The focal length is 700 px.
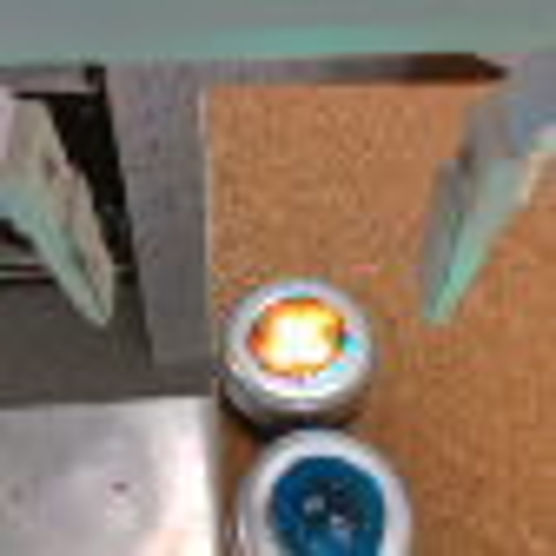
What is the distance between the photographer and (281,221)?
38.2 cm

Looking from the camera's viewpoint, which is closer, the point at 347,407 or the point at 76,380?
the point at 347,407

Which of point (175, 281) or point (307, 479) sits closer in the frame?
point (307, 479)

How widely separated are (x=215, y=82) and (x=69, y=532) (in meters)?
0.735

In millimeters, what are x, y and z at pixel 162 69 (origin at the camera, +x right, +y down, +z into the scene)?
(-193, -331, 1103)

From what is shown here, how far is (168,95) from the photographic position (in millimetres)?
1146

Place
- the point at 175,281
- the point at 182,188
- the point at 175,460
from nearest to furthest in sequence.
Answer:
the point at 175,460 < the point at 182,188 < the point at 175,281

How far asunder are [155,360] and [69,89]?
0.674 metres

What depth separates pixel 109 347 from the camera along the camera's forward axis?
5.799ft

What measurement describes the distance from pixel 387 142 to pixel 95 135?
146.7cm

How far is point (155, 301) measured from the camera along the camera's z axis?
5.014ft

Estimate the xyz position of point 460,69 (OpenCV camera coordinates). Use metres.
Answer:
(0.296, -0.354, 1.182)

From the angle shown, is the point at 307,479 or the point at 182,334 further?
the point at 182,334

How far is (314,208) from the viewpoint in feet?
1.275

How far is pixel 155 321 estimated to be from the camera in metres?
1.584

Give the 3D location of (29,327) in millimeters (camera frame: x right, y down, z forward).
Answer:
(-653, 125, 1796)

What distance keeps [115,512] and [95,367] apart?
1056mm

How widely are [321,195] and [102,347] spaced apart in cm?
147.1

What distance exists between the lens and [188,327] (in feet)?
5.323

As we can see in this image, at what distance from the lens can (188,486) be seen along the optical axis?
0.739m

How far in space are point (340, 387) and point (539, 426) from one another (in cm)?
10.1

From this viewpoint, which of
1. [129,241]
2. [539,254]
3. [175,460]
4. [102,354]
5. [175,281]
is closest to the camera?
[539,254]

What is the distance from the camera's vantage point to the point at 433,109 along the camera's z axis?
1.448 feet
